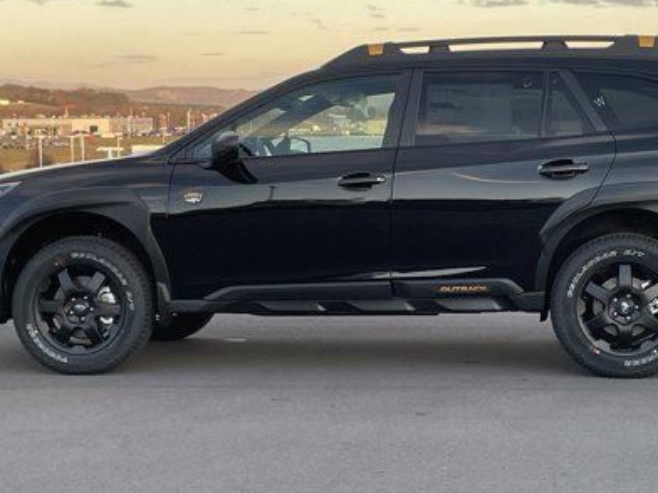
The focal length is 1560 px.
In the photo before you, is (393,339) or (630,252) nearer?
(630,252)

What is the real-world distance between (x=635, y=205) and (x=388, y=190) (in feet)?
4.56

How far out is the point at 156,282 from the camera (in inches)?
359

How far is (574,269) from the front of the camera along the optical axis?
867 centimetres

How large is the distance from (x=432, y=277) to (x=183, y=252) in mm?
1442

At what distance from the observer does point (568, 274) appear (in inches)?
342

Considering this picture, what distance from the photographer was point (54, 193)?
913 centimetres

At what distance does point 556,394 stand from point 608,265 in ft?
2.99

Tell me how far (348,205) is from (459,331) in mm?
2144

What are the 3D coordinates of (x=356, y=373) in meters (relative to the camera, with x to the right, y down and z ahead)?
(0.16, 0.73, 9.02)

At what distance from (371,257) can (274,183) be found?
0.70 metres

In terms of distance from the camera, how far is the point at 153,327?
10007 mm

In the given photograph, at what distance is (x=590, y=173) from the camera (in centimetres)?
872

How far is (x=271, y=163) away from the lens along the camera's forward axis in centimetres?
899

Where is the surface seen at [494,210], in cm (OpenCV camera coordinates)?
(93, -20, 876)

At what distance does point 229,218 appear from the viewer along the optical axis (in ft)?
29.5

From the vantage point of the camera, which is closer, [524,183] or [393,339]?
[524,183]

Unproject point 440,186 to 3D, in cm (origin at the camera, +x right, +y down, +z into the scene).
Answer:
(63, -34, 881)

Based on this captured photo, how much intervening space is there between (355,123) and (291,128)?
0.37m

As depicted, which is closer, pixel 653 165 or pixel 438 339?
pixel 653 165

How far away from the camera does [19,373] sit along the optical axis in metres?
9.29
